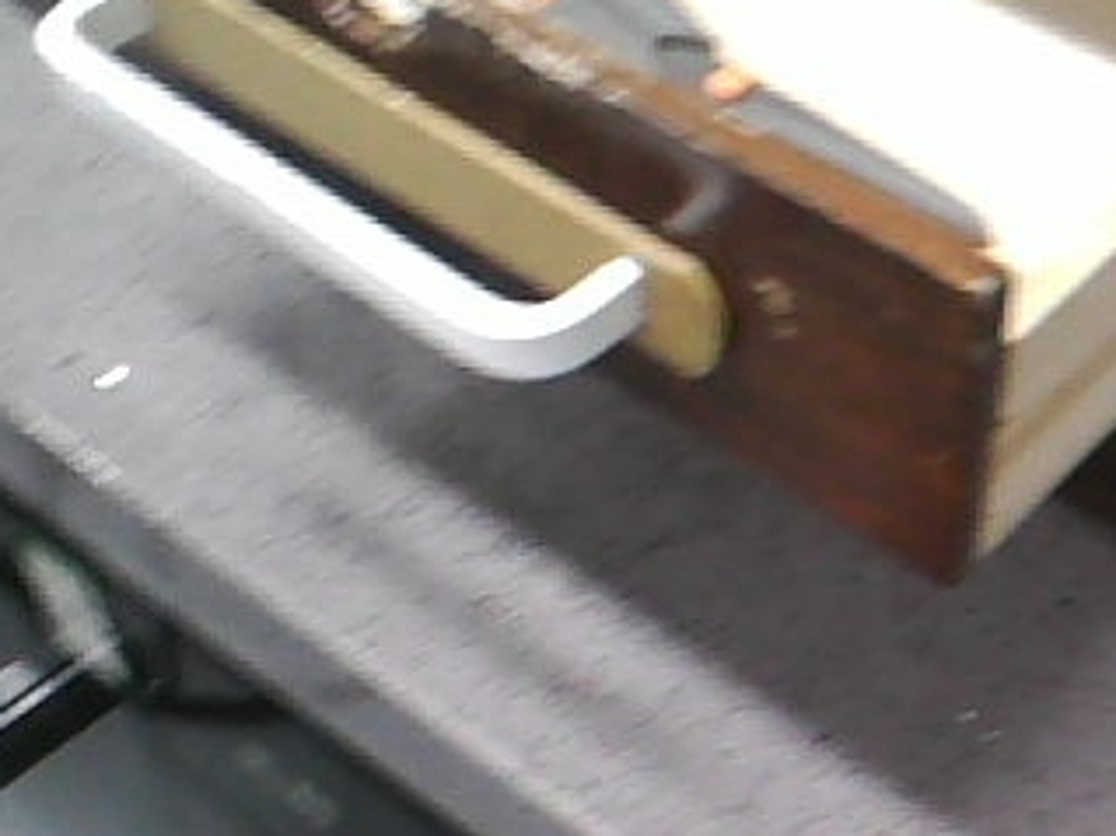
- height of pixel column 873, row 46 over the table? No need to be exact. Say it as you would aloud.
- Twelve centimetres
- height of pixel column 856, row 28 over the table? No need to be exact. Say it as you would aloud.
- Twelve centimetres
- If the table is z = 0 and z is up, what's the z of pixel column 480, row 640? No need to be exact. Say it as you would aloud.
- Zero centimetres
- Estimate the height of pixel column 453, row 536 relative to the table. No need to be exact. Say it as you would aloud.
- Zero centimetres
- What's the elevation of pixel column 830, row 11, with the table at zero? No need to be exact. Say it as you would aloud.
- Twelve centimetres
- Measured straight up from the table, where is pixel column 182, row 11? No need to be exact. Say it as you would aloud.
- Fifteen centimetres
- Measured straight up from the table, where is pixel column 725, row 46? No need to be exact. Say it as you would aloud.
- Twelve centimetres
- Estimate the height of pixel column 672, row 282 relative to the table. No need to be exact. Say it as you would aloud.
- Fifteen centimetres
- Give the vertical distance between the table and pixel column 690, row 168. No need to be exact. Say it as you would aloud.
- Seventeen centimetres
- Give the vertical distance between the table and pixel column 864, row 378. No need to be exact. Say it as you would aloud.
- Fifteen centimetres
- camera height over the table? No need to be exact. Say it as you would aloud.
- Thirty-six centimetres
